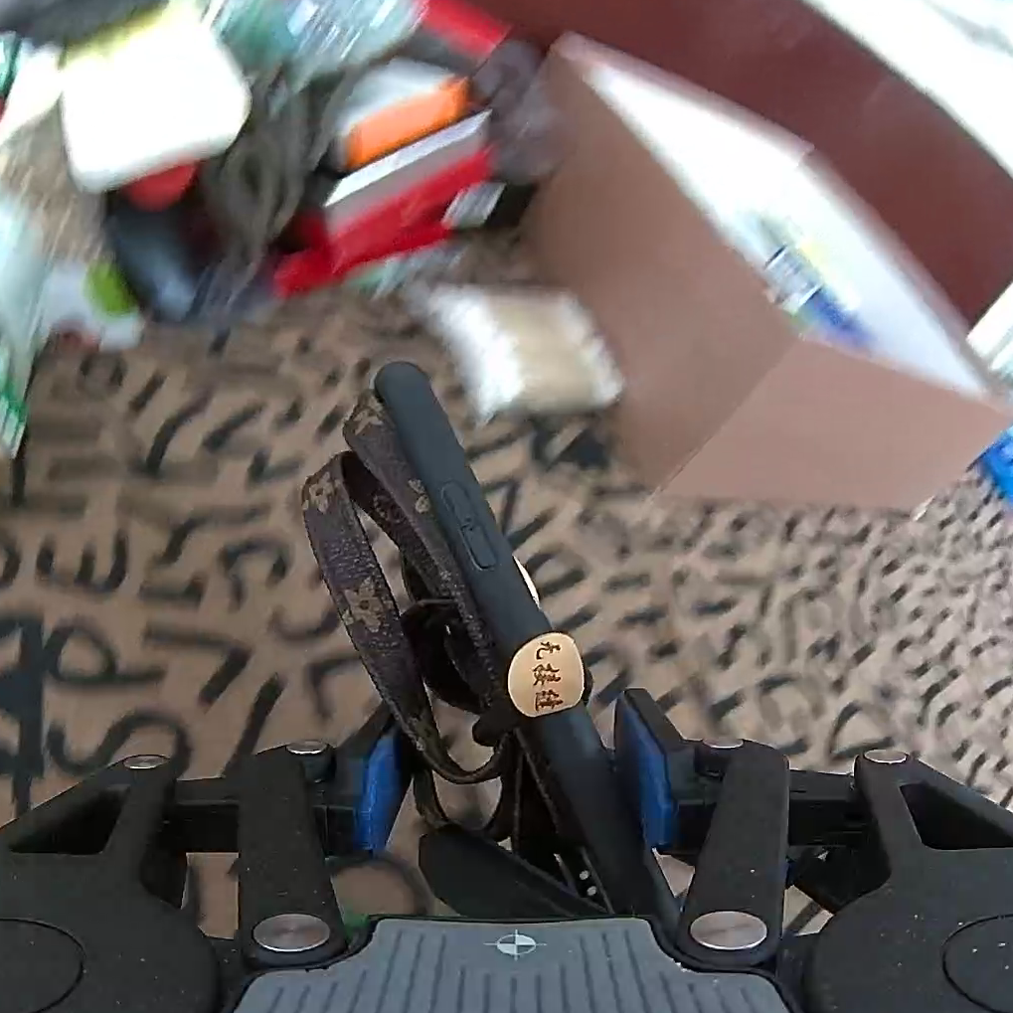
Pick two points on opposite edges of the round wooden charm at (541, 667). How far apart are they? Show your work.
Real size ≈ 1.3 cm
Edges: (534, 638), (554, 712)
Apparent size = √((554 − 534)² + (712 − 638)²) = 77 px
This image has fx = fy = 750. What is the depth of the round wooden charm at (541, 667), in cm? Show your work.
Distance = focal length × real size ÷ apparent size = 750 × 1.3 ÷ 77 = 12.7 cm
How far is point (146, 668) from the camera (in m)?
0.21
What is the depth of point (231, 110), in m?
0.23
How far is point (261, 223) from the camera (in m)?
0.28
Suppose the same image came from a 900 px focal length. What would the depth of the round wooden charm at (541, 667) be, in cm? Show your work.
Distance = focal length × real size ÷ apparent size = 900 × 1.3 ÷ 77 = 15.2 cm
